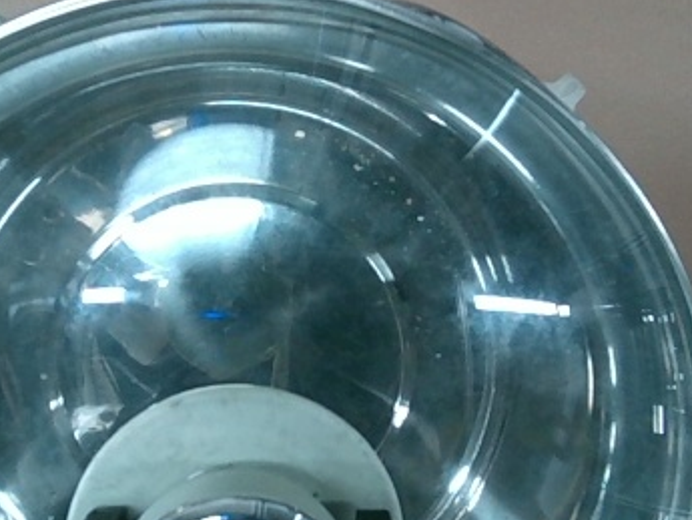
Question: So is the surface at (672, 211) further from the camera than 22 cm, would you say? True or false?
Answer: True

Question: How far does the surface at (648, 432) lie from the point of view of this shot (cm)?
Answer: 21 cm

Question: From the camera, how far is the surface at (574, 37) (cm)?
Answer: 33 cm

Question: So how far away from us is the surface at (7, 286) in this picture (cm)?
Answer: 21 cm

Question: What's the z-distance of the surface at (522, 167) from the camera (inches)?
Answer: 8 in

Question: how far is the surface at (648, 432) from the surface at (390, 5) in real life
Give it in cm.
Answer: 13 cm

